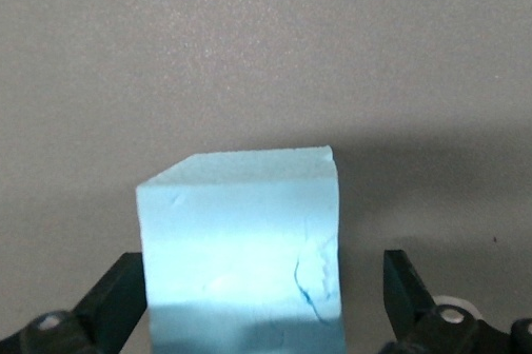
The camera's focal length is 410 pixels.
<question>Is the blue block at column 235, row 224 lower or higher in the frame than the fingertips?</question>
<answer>higher</answer>
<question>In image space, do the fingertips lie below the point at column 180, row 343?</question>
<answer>no</answer>
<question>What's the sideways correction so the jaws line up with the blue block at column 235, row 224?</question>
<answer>0.5 cm to the left</answer>
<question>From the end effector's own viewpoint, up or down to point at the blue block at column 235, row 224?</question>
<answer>up</answer>
